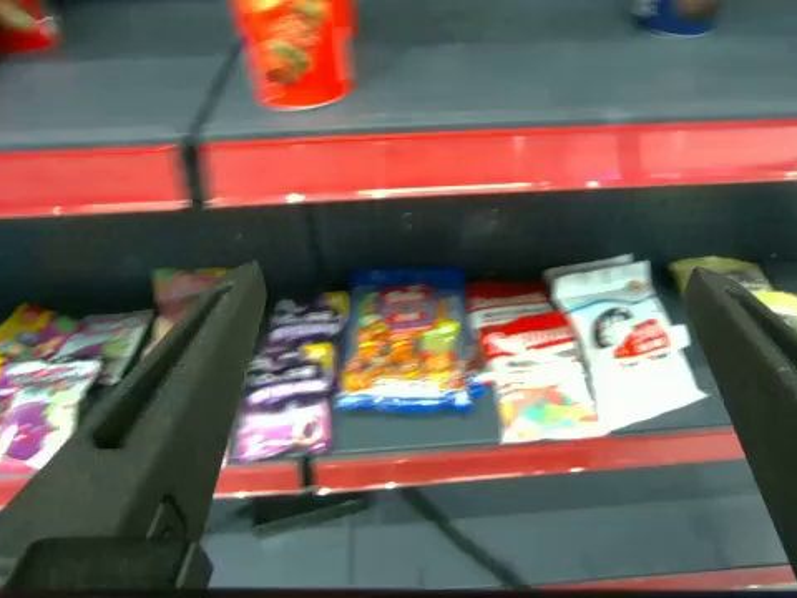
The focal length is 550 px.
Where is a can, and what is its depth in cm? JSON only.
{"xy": [296, 30], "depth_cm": 33.4}
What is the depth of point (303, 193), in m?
0.352
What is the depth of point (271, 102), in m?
0.370
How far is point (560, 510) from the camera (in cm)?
99.4
